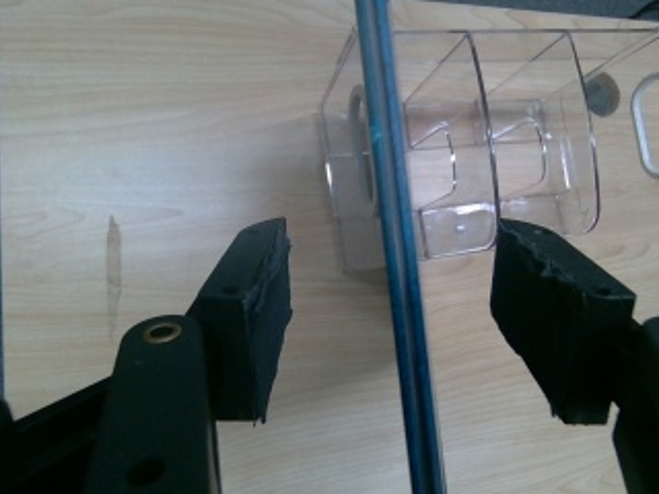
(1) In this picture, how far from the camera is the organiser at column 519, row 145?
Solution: about 42.9 centimeters
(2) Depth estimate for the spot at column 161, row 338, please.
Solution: about 7.1 centimeters
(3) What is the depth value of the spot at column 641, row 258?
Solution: about 45.0 centimeters
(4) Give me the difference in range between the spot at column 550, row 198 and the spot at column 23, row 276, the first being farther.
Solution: about 9.7 centimeters
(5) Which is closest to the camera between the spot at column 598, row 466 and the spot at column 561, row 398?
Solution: the spot at column 561, row 398
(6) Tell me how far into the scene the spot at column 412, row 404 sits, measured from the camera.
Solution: about 9.2 centimeters
